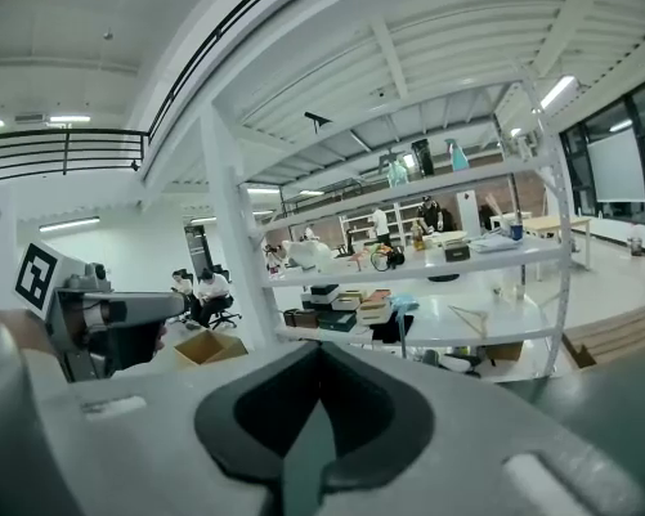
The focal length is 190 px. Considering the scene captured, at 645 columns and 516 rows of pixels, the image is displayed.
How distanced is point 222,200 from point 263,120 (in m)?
1.487

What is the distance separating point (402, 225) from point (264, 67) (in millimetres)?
5345

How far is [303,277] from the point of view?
132.7 cm

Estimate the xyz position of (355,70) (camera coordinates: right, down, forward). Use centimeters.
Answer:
(35.5, -195.2, 150.7)

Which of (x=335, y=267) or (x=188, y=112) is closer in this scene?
(x=335, y=267)

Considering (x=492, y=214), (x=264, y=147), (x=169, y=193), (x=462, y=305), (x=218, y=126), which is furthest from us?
(x=492, y=214)

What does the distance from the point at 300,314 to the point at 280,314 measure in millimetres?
289

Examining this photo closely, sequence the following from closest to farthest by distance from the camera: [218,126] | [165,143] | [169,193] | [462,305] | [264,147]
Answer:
[462,305] < [218,126] < [165,143] < [264,147] < [169,193]

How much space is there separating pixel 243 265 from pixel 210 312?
6.703 ft

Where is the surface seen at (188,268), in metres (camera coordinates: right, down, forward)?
(-3.136, 0.276, 4.054)

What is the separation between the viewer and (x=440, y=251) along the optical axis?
110.0 centimetres

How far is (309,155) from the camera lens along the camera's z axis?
4.098 ft

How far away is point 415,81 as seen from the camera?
170.7 cm

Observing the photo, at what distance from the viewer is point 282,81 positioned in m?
1.516

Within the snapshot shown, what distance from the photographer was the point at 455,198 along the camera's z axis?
15.993 feet

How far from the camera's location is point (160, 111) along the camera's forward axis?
2128mm

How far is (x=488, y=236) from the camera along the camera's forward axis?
104.4 centimetres

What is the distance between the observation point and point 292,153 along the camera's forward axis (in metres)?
1.104

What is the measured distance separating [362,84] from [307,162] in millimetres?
1438

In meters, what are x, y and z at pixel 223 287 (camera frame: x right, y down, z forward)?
(-1.656, 0.511, 3.053)

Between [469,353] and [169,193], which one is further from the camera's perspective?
[169,193]

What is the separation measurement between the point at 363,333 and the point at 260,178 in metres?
1.406
